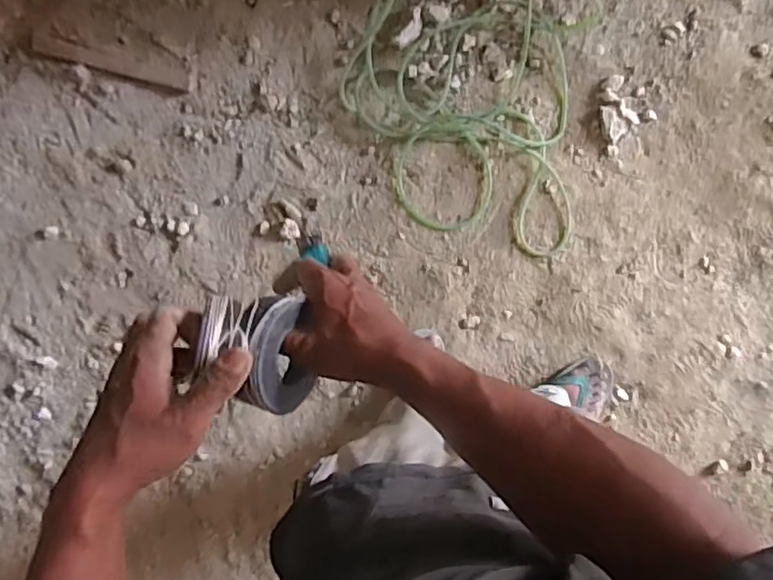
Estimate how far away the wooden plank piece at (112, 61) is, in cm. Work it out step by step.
Edges: (32, 40), (193, 83)
Physical size ≈ 33.8 cm
Size in the image = √((193 - 32)² + (83 - 40)²) = 167 px
Focal length ≈ 620 px
Distance = focal length × physical size / size in the image = 620 × 33.8 / 167 = 125.5 cm
